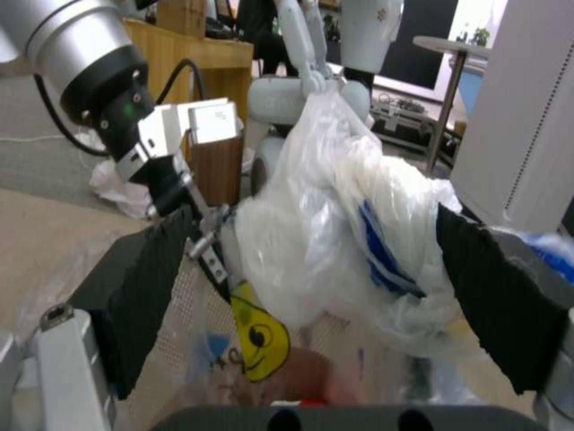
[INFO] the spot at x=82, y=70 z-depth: 21.4 centimeters.
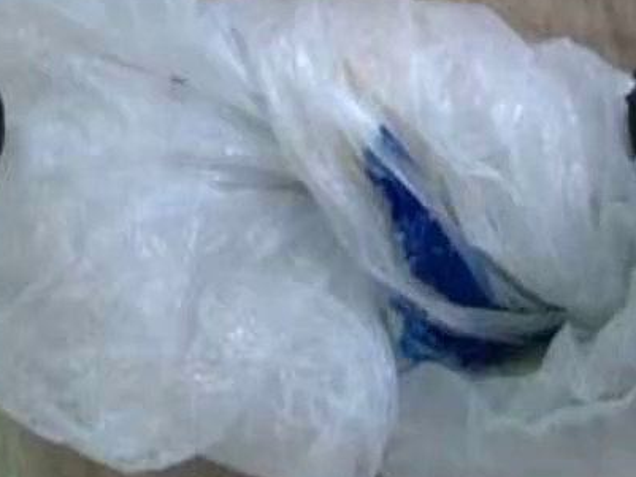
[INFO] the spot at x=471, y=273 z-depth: 12.3 centimeters.
